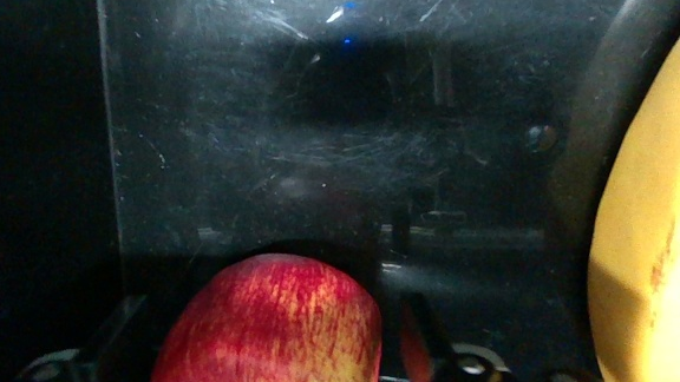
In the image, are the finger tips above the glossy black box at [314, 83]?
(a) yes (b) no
b
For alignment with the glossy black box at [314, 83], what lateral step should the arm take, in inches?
0.5 inches to the right.
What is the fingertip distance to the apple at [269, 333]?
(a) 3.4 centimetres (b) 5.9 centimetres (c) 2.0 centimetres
a
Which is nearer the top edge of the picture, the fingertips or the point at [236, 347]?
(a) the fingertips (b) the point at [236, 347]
a
